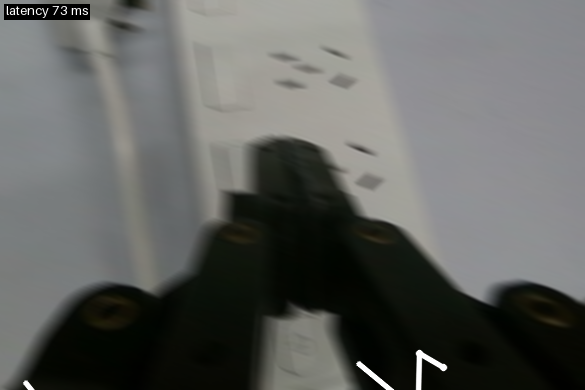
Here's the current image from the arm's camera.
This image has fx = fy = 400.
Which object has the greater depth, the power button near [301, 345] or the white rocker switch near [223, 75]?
The white rocker switch.
